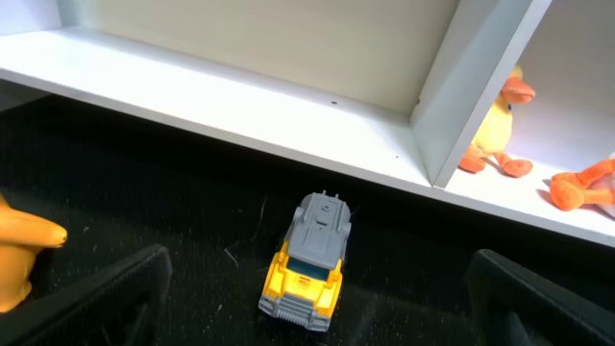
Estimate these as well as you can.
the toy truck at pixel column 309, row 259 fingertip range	0.130 meters.
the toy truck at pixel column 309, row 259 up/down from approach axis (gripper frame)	Down by 0.080 meters.
